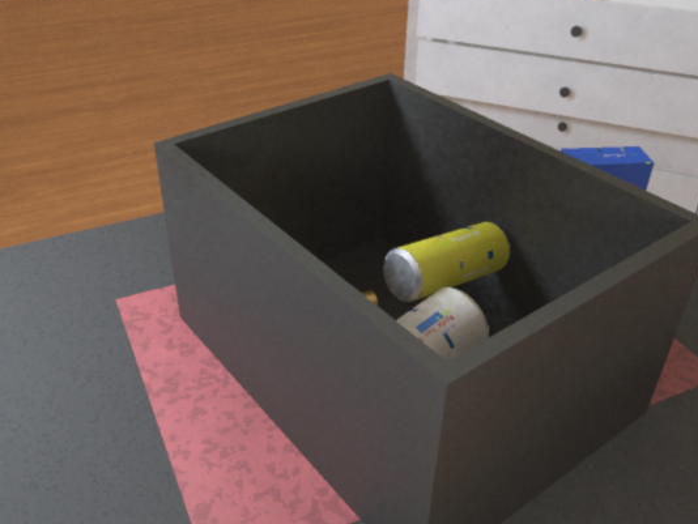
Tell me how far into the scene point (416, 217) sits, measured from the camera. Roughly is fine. 88 cm
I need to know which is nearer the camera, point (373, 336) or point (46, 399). point (373, 336)
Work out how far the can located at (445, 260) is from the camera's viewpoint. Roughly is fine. 70 cm
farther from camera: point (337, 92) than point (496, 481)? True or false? true
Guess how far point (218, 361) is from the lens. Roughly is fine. 77 cm
